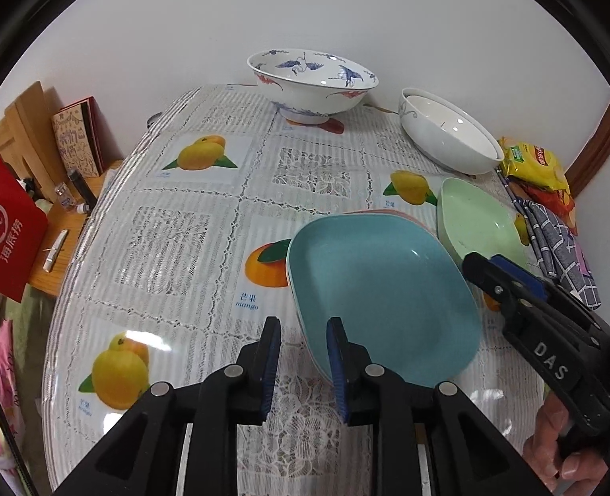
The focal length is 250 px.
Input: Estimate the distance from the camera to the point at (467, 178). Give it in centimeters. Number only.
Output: 32.1
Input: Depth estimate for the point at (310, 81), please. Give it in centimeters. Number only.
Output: 33.6
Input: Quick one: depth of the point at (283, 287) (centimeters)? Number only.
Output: 18.4
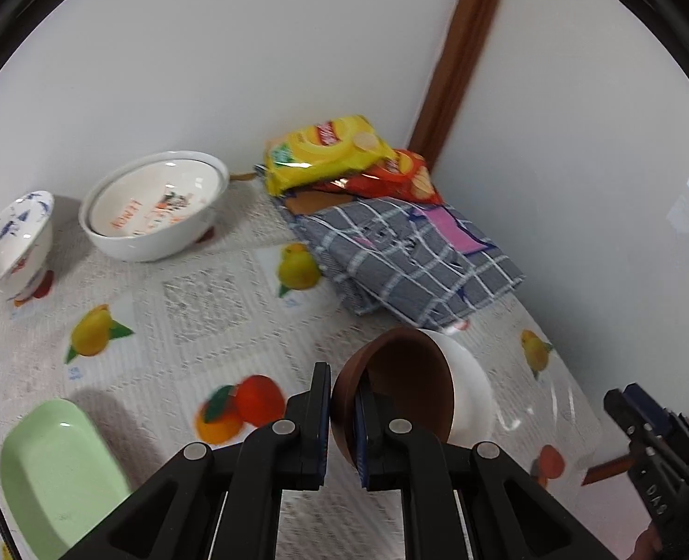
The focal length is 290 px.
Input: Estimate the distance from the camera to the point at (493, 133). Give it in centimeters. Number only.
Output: 45.3
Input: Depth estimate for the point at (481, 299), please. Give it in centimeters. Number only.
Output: 33.7
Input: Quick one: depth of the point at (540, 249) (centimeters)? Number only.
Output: 44.5
